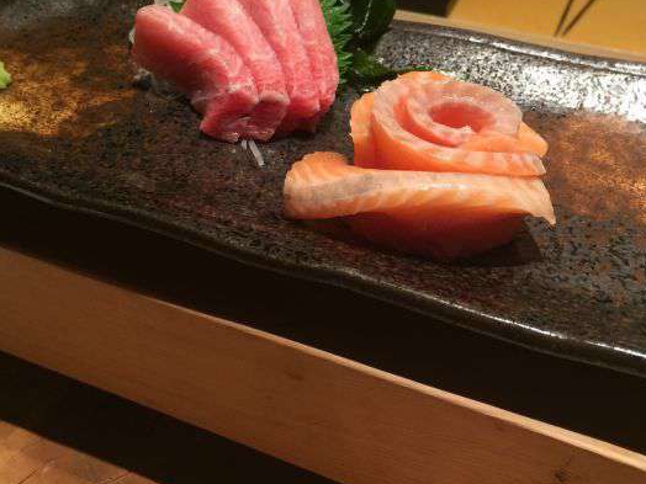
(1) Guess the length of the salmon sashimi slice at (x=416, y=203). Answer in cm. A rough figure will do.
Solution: 7 centimetres.
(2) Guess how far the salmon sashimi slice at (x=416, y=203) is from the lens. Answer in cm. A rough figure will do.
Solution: 29 centimetres.
